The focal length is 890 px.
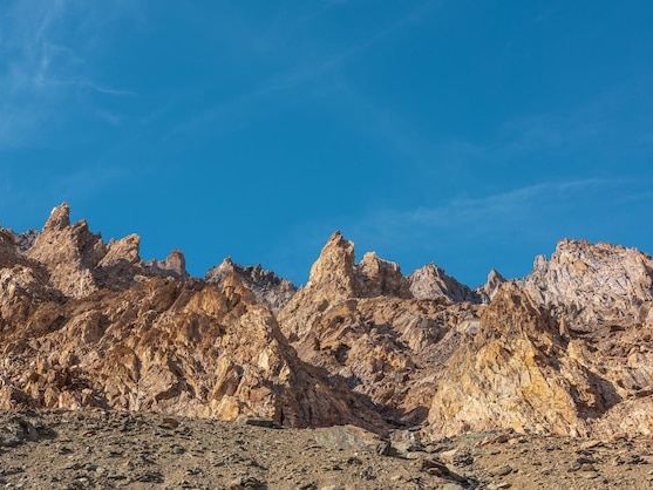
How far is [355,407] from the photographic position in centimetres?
5475

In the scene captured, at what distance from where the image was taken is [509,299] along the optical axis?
65.1m

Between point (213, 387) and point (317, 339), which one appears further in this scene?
point (317, 339)

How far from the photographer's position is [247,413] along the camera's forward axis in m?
46.6

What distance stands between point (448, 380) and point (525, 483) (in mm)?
21928

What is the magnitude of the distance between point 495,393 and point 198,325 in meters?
22.8

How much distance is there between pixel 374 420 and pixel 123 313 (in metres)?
24.6

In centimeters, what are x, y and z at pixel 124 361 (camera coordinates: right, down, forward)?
(-1294, 749, 5701)

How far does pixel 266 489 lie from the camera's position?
2789 centimetres

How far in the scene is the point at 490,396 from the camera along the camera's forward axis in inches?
1800

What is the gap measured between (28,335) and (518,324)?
3627 cm

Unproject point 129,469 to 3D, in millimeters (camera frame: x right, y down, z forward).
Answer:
(-6327, 7213, 28535)

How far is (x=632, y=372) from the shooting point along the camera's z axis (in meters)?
44.2

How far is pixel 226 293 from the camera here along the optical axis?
226ft

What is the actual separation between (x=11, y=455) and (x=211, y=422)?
950 centimetres

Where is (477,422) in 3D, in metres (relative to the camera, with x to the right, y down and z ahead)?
(7.62, 8.95, 44.74)

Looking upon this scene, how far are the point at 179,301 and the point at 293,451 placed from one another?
38.9 metres

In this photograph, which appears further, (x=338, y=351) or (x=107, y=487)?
(x=338, y=351)

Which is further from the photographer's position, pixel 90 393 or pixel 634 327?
pixel 634 327

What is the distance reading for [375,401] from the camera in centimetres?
6022

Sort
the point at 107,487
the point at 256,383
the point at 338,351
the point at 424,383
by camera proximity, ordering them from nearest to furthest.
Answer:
the point at 107,487
the point at 256,383
the point at 424,383
the point at 338,351

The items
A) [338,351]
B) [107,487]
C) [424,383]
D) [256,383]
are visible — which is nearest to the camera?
[107,487]

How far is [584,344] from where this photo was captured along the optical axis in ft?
165
